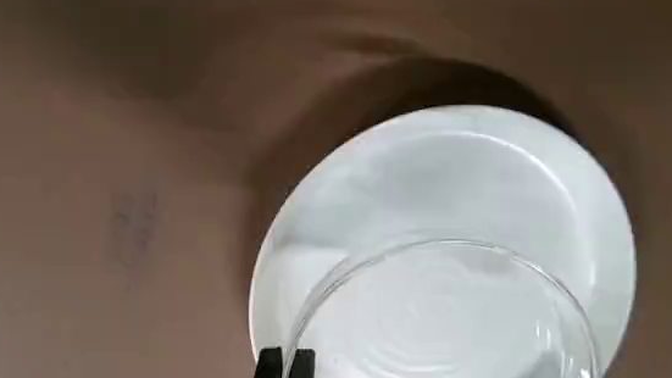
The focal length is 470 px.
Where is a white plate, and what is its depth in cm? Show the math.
Location: (492, 174)
Edge pixels: (270, 226), (632, 240)
Size in pixels = sqrt((632 - 270)**2 + (240 - 226)**2) = 362 px
True size ~ 16.9 cm
Distance from the camera = focal length * true size / size in pixels = 470 * 16.9 / 362 = 21.9 cm
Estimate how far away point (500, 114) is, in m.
0.204
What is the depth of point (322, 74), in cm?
20.7
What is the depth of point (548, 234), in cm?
23.4
